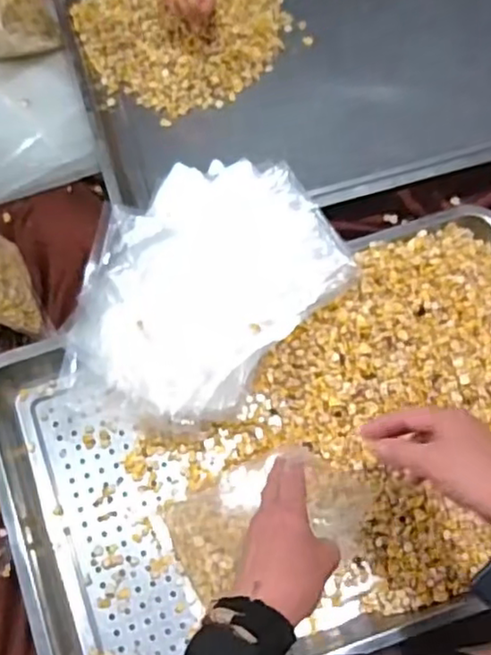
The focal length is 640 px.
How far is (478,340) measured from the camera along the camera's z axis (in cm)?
68.5

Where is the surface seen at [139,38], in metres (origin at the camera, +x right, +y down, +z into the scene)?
(-0.133, -0.357, 0.840)

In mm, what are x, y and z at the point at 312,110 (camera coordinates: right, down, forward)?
(84, -272, 850)

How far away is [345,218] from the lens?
2.485ft

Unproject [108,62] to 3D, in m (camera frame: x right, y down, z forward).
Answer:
(-0.175, -0.333, 0.850)

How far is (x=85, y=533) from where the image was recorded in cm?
63.6

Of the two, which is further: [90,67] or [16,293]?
[90,67]

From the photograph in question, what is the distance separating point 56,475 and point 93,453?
0.145 feet

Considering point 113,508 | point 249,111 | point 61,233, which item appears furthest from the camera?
point 249,111

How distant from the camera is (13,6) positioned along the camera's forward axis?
773mm

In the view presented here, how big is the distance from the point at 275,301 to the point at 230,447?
16.0 centimetres

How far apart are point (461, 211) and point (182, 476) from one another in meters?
0.42

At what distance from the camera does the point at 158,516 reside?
0.64m

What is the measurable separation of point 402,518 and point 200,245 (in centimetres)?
34.4

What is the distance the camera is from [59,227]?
0.76m

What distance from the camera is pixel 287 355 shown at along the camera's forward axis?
2.272 feet

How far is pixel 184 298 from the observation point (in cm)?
66.5

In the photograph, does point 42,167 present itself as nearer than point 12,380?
No

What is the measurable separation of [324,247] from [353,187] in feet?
0.32

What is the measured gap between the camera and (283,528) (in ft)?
1.40

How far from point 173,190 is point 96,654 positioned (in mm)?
482

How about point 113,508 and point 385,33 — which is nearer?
point 113,508

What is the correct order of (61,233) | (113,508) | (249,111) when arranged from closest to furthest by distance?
(113,508) < (61,233) < (249,111)
